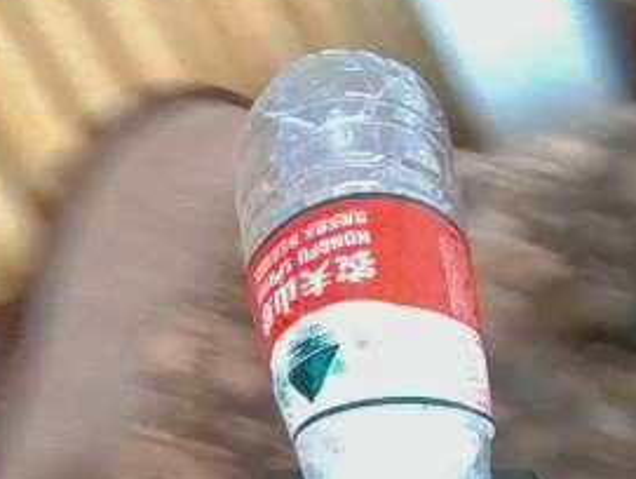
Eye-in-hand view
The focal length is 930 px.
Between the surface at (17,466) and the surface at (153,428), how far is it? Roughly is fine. 0.2 meters
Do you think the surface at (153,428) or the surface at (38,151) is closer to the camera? The surface at (153,428)
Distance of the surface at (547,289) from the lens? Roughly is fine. 1.1 meters
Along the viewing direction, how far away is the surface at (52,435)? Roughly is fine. 1.2 meters
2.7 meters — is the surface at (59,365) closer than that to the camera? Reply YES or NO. YES
